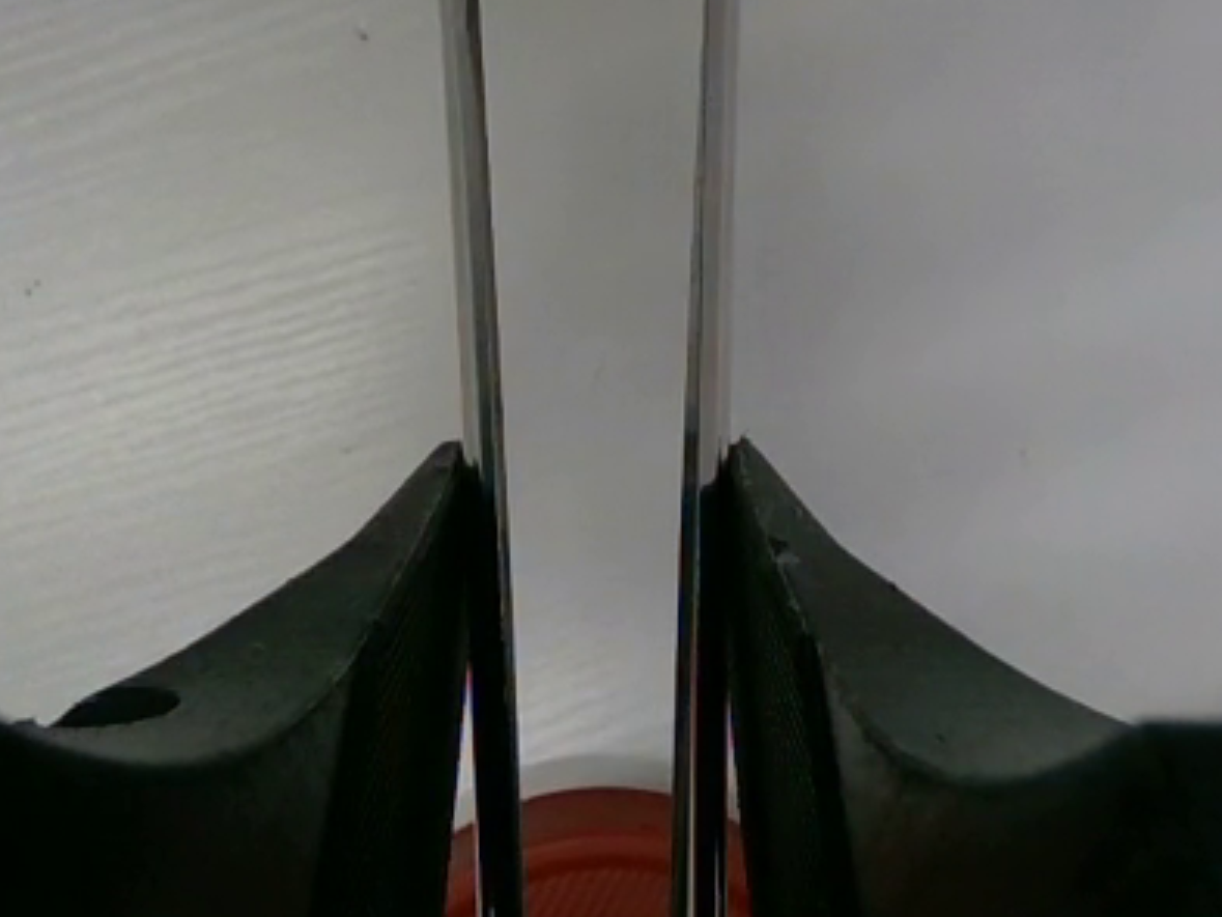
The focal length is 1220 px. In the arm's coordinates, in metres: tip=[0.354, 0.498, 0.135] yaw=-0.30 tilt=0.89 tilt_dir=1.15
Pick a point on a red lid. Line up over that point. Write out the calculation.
Red lid: at (598, 843)
Spot straight below the gripper: (525, 398)
Error right in the image ~ 0.015 m
Error up in the image ~ -0.092 m
Image right, in the arm's axes = (cos(yaw), sin(yaw)) = (cos(-0.30), sin(-0.30)) = (0.955, -0.296)
Image up, in the arm's axes = (-sin(yaw), cos(yaw)) = (0.296, 0.955)
Move = error right * image right + error up * image up = 0.015 * (0.955, -0.296) + (-0.092) * (0.296, 0.955) = (-0.013, -0.092) m
Target = tip + move = (0.354, 0.498) + (-0.013, -0.092) = (0.341, 0.406) m
Distance to move = sqrt((-0.013)**2 + (-0.092)**2) = 0.093 m
Lined up already (within 0.02 m)? 0.093 >= 0.02, so no
